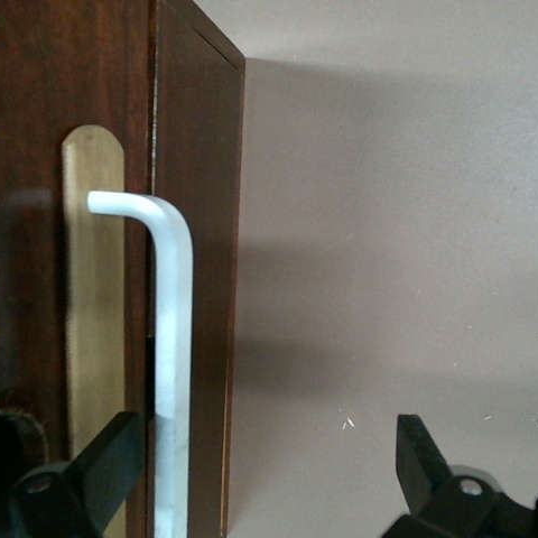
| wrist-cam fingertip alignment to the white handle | left by 0.031 m, up by 0.080 m |
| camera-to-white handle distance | 0.139 m |
